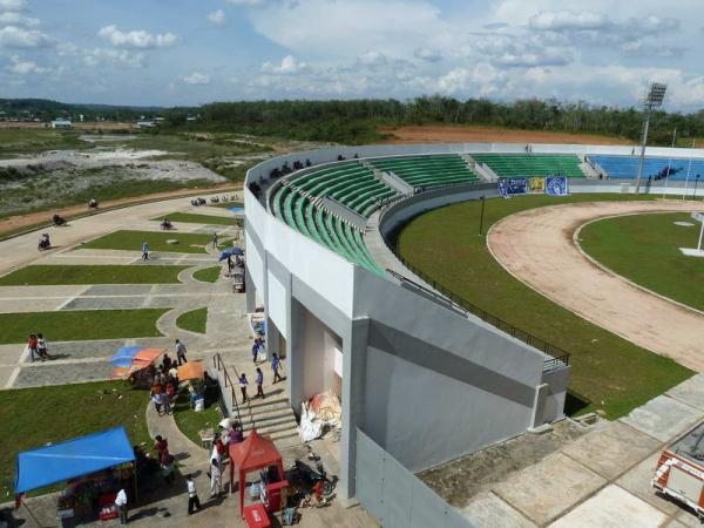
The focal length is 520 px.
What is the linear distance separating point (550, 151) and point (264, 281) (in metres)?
61.7

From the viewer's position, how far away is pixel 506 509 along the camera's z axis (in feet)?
44.3

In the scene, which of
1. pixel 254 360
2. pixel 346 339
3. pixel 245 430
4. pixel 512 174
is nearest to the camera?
pixel 346 339

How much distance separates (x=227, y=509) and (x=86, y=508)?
3.68 meters

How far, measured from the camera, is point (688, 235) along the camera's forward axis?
144ft

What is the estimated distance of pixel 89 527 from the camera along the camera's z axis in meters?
13.0

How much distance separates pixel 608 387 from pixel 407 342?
10243 millimetres

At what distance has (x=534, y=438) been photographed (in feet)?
55.2

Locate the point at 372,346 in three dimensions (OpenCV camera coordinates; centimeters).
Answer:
(54, 216, 1348)

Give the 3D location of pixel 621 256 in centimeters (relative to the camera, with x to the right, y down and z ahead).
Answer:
(1927, -55, 3694)

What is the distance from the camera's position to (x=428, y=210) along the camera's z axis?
51969 millimetres

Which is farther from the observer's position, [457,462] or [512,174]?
[512,174]

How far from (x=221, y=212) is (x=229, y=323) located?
1200 inches

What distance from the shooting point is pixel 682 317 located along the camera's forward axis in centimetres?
2627

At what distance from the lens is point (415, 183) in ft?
177

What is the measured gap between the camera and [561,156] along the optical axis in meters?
70.5

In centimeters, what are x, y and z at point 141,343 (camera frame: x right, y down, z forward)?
(-972, 365, 2381)

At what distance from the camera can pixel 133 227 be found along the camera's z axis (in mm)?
46812

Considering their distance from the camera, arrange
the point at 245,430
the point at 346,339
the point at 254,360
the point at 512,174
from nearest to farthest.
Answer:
1. the point at 346,339
2. the point at 245,430
3. the point at 254,360
4. the point at 512,174

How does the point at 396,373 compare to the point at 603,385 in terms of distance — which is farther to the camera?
the point at 603,385

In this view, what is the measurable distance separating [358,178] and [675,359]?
32182mm

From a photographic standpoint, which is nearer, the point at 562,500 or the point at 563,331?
the point at 562,500

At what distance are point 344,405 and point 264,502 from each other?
3.26m
